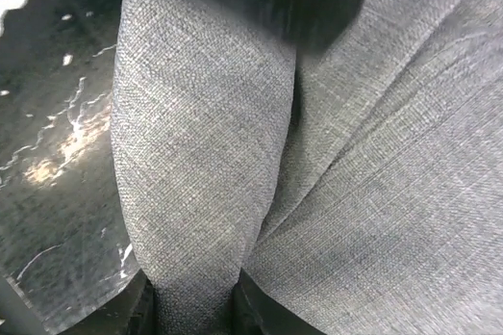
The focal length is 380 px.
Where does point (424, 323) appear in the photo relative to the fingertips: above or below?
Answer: In the photo, point (424, 323) is below the fingertips.
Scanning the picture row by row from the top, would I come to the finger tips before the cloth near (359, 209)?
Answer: No.
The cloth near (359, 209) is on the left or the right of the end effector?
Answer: Right, as far as I can tell.
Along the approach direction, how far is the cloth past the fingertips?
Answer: Approximately 0.011 m.
